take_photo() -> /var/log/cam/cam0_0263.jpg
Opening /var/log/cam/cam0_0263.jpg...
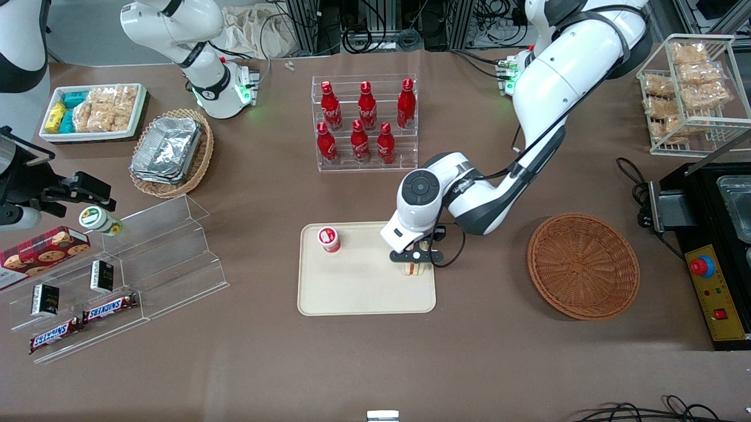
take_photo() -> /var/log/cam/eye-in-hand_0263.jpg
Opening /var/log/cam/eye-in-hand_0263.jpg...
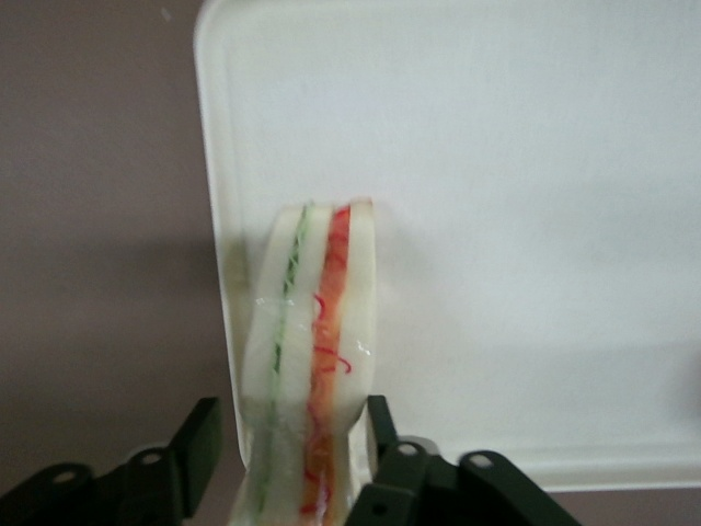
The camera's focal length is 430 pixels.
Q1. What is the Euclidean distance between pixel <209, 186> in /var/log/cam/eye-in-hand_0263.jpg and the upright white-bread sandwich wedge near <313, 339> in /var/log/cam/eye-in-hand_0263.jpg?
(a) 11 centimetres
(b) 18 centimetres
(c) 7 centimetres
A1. (a)

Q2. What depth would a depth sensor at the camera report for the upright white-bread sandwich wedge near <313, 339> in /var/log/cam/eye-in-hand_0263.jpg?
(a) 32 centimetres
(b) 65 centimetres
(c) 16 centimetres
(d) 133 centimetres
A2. (c)

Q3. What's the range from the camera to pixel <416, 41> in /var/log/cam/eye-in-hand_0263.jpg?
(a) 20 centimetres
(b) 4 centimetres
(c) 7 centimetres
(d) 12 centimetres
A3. (a)

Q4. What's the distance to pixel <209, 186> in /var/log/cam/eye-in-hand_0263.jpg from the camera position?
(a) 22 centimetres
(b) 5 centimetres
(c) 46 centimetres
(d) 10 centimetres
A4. (a)

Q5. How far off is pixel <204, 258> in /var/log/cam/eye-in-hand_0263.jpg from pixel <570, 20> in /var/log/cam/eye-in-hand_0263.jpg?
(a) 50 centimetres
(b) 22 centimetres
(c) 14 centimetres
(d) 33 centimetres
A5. (b)

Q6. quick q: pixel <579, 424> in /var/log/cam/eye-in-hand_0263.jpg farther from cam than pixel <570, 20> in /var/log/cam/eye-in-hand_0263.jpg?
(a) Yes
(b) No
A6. (a)

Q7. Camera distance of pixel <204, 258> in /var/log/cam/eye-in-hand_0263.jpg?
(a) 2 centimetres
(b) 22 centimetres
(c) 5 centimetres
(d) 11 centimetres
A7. (b)

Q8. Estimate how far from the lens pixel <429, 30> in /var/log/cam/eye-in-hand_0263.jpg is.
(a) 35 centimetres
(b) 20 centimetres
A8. (b)

